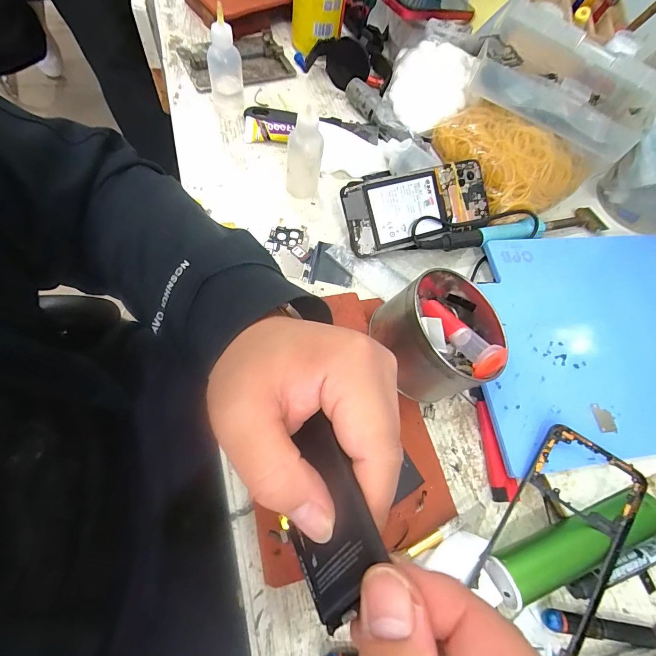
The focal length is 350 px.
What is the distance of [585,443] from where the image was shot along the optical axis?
28.1 centimetres

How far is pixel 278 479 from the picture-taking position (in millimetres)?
135

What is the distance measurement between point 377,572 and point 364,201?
31.1cm

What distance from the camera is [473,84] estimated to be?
40.2 cm

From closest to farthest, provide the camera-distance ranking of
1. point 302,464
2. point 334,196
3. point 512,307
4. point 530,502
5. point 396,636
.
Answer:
point 396,636, point 302,464, point 530,502, point 512,307, point 334,196

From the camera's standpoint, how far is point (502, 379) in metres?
0.305

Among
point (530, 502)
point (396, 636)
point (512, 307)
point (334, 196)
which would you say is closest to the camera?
point (396, 636)

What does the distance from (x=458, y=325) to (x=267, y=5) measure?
1.642ft

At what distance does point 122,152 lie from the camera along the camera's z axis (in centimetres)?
30.5

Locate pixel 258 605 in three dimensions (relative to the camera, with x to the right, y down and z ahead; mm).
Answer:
(-47, 188, 240)

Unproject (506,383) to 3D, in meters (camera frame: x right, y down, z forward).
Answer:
(0.154, 0.048, 0.304)

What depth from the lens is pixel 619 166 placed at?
16.39 inches

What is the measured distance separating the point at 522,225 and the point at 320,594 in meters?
0.391

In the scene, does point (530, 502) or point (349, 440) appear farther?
point (530, 502)

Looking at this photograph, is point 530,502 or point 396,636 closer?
point 396,636

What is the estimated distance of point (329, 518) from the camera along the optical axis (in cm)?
14.0

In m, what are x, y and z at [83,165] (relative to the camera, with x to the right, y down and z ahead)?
(-0.195, -0.130, 0.282)

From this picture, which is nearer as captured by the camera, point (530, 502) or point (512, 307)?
point (530, 502)

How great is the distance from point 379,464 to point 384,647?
53 millimetres

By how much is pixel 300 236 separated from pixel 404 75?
24.6cm

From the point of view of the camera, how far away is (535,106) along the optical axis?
38.1 cm

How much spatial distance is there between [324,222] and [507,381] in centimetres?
23.7

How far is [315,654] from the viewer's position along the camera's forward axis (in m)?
0.234
